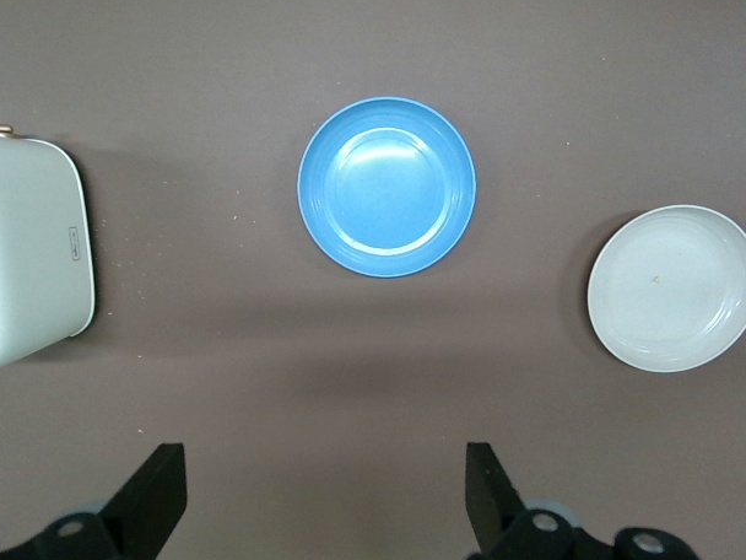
Which side of the white toaster do I nudge, left or right, so it ends up closer to the middle of the image?
[A] left [B] right
=> A
If the white toaster were dragged vertically to the bottom of the photo, would the bottom-left quarter contain it?
[A] yes [B] no
=> A
